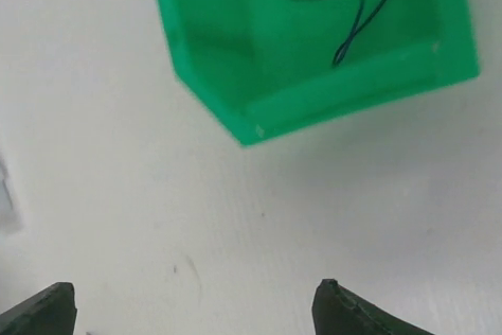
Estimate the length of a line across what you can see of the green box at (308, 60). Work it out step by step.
True span ≈ 13.4 cm
Edge pixels: (172, 60), (478, 60)
Apparent span = 478 - 172 = 306 px
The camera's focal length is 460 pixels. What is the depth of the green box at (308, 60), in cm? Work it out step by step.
Distance = focal length * true span / apparent span = 460 * 13.4 / 306 = 20.1 cm
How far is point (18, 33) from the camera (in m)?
0.378
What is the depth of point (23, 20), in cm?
37.1
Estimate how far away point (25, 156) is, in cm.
41.0
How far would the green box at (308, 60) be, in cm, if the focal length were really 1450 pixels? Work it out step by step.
Distance = focal length * true span / apparent span = 1450 * 13.4 / 306 = 63.5 cm
